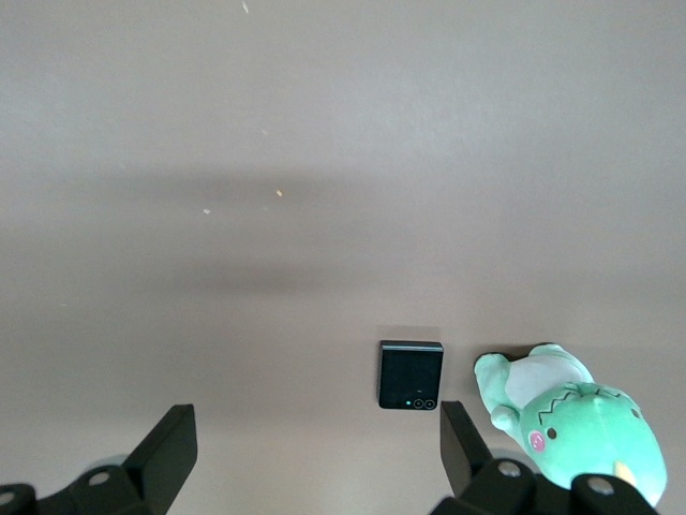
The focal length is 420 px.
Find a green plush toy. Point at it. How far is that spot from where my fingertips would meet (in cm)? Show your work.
Where the fingertips would meet: pixel (318, 410), depth ≈ 16.4 cm
Green plush toy: pixel (577, 426), depth ≈ 32.5 cm
Forward = object depth - fingertip depth = 32.5 - 16.4 = 16.1 cm
Right of the fingertips ≈ 19.4 cm
Down from the fingertips ≈ 7.2 cm
Total distance = √(forward² + right² + down²) = √(16.1² + 19.4² + 7.2²) = 26.2 cm
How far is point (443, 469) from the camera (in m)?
0.526
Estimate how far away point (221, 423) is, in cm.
51.3
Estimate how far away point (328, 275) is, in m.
0.460
